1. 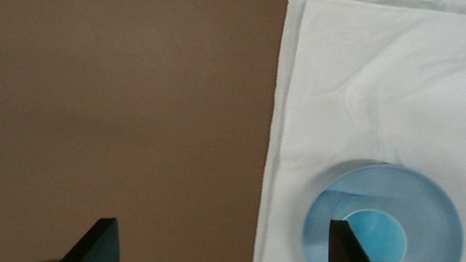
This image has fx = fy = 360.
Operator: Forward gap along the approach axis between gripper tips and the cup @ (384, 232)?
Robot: About 28.3 centimeters
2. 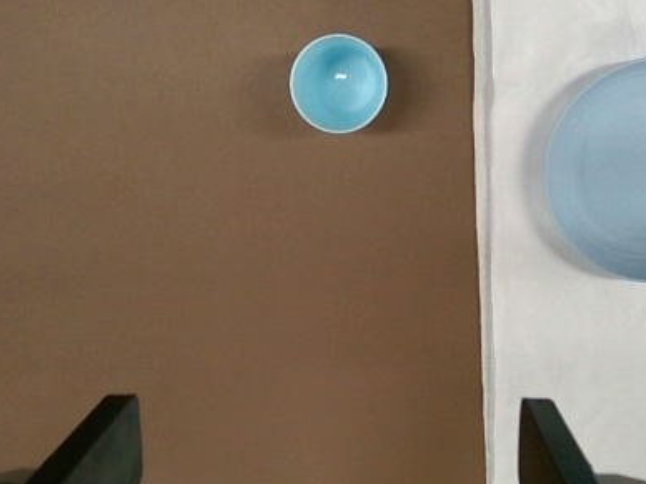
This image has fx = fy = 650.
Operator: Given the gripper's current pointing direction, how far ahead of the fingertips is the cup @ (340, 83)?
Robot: About 42.1 centimeters
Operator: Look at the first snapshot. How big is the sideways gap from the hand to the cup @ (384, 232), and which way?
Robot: Right by 18.7 centimeters
